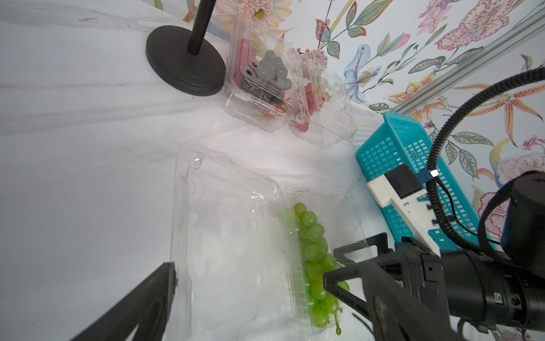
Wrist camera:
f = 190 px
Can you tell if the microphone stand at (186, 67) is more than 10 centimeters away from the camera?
yes
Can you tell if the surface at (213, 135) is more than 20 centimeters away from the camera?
yes
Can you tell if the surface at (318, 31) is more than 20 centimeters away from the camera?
yes
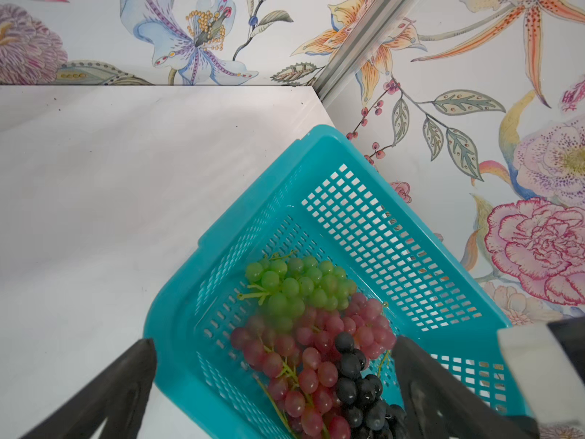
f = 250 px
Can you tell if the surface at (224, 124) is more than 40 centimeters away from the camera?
no
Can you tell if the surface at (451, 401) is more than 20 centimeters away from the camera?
no
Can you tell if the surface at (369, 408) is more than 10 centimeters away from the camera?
yes
